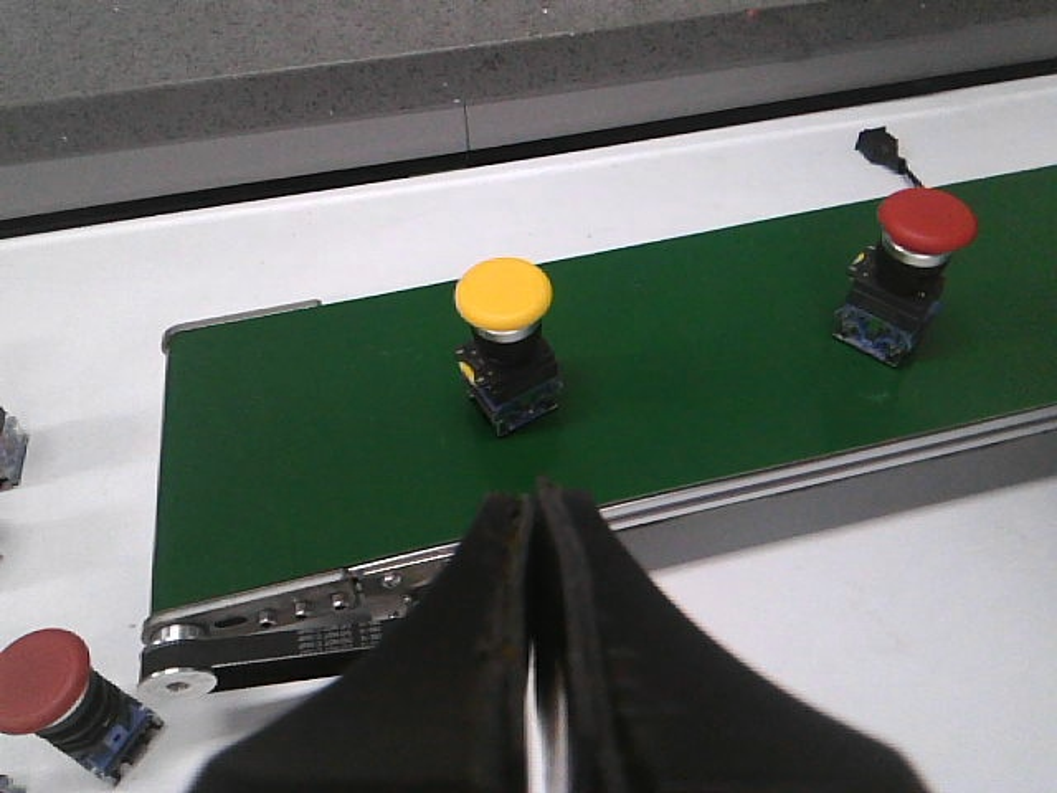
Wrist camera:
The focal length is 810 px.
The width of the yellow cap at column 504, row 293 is 3.7 cm.
